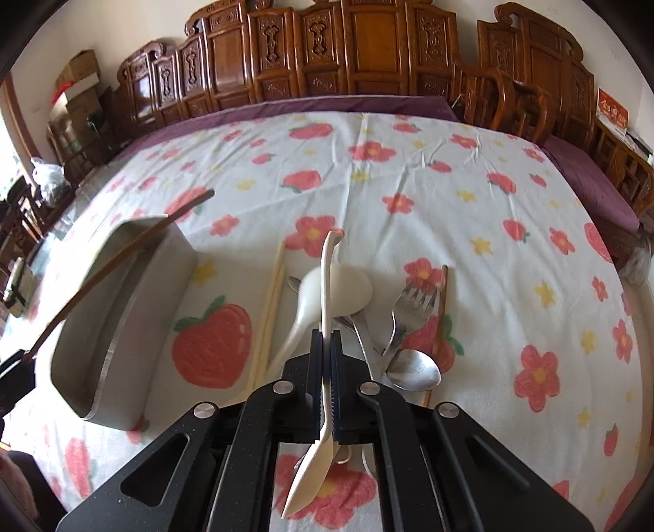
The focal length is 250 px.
**What's the difference between how far the spot at (374, 365) is and how far the spot at (337, 452) is from the camera (cm)?**
3.7 cm

**How far is the spot at (261, 169) from me, looking through this camera (cm)?**
33.0 cm

**Determine the distance from the spot at (374, 365) to the spot at (137, 410). In cm, please.**
19.9 cm

**What's the distance to the spot at (282, 114) from the camera position (cm)?**
77.5 cm

